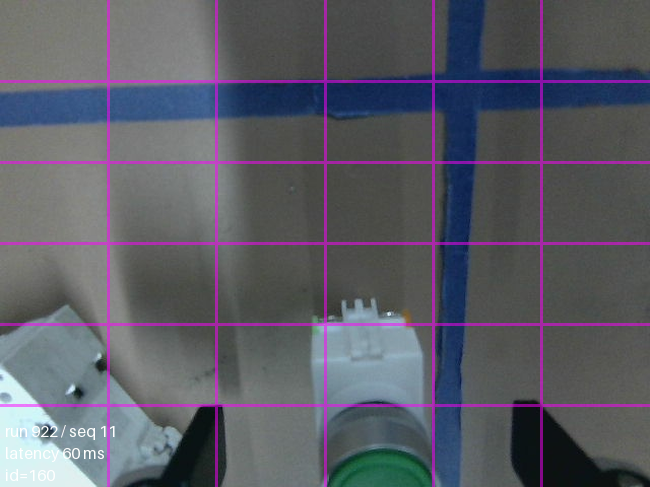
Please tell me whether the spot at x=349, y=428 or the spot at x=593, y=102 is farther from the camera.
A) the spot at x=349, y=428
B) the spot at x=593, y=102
B
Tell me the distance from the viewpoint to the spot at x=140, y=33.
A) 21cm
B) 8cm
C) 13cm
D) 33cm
C
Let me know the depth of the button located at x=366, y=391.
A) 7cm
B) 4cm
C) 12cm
C
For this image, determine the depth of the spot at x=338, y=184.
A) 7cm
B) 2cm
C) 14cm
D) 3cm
C
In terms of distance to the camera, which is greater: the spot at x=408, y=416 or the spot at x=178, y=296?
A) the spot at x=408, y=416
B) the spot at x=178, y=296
B
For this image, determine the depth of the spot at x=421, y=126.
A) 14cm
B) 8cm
A
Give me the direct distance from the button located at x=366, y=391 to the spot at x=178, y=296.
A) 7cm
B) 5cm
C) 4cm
A
